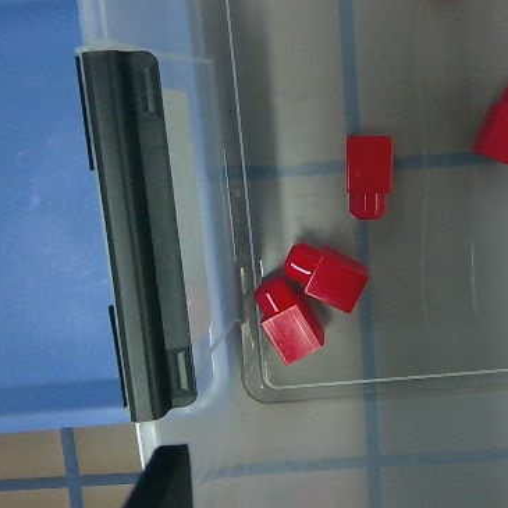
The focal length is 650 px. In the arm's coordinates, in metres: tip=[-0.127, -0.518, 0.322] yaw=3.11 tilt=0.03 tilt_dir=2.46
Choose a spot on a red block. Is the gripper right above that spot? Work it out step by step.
Red block: at (334, 277)
Where the gripper would land: (345, 247)
Gap right in the image: about -0.009 m
Gap up in the image: about -0.015 m
Image right, in the arm's axes = (cos(yaw), sin(yaw)) = (cos(3.11), sin(3.11)) = (-1.000, 0.032)
Image up, in the arm's axes = (-sin(yaw), cos(yaw)) = (-0.032, -1.000)
Move = gap right * image right + gap up * image up = -0.009 * (-1.000, 0.032) + (-0.015) * (-0.032, -1.000) = (0.009, 0.015) m
Goal = tip + move = (-0.127, -0.518) + (0.009, 0.015) = (-0.118, -0.503) m
Distance to move = sqrt(0.009^2 + 0.015^2) = 0.017 m
Lined up (within 0.02 m)? 0.017 < 0.02, so yes
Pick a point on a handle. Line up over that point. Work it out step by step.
Handle: at (117, 81)
Where the gripper would land: (345, 247)
Gap right in the image: about -0.104 m
Gap up in the image: about 0.106 m
Image right, in the arm's axes = (cos(yaw), sin(yaw)) = (cos(3.11), sin(3.11)) = (-1.000, 0.032)
Image up, in the arm's axes = (-sin(yaw), cos(yaw)) = (-0.032, -1.000)
Move = gap right * image right + gap up * image up = -0.104 * (-1.000, 0.032) + 0.106 * (-0.032, -1.000) = (0.101, -0.109) m
Goal = tip + move = (-0.127, -0.518) + (0.101, -0.109) = (-0.026, -0.627) m
Distance to move = sqrt(0.101^2 + (-0.109)^2) = 0.149 m
Lined up before moving (within 0.02 m)? 0.149 >= 0.02, so no
